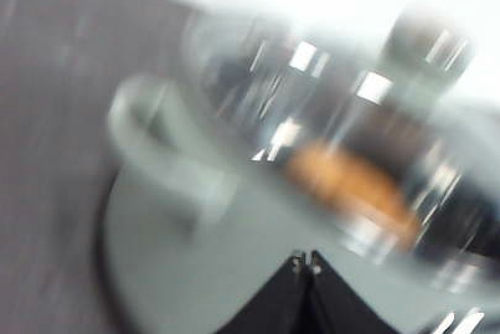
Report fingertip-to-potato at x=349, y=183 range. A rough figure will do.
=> 0.24 m
